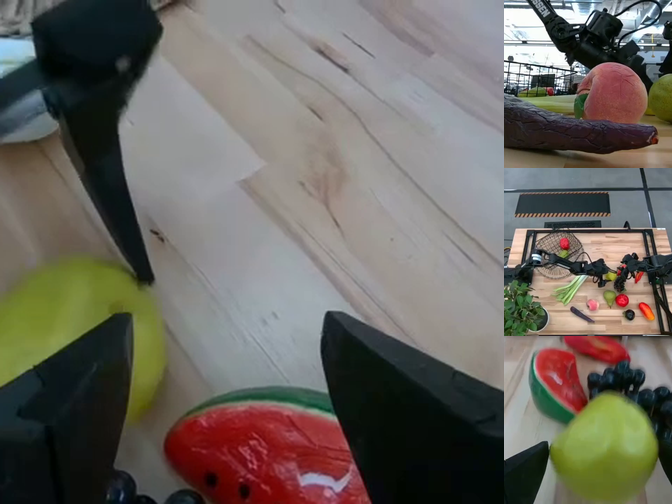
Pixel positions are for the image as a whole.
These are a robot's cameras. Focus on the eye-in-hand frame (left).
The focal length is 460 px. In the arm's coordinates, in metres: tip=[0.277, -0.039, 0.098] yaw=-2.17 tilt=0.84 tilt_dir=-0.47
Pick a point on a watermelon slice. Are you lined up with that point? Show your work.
Watermelon slice: at (266, 449)
Going straight down, the gripper lands at: (245, 389)
Offset right in the picture ~ 0.007 m
Offset up in the picture ~ -0.021 m
Picture right, in the arm's axes = (cos(yaw), sin(yaw)) = (cos(-2.17), sin(-2.17)) = (-0.564, -0.826)
Picture up, in the arm's axes = (-sin(yaw), cos(yaw)) = (0.826, -0.564)
Move = offset right * picture right + offset up * picture up = 0.007 * (-0.564, -0.826) + (-0.021) * (0.826, -0.564) = (-0.021, 0.006) m
New position = tip + move = (0.277, -0.039) + (-0.021, 0.006) = (0.256, -0.033) m
Distance to move = sqrt((-0.021)**2 + 0.006**2) = 0.022 m
Lined up (within 0.02 m)? 0.022 >= 0.02, so no
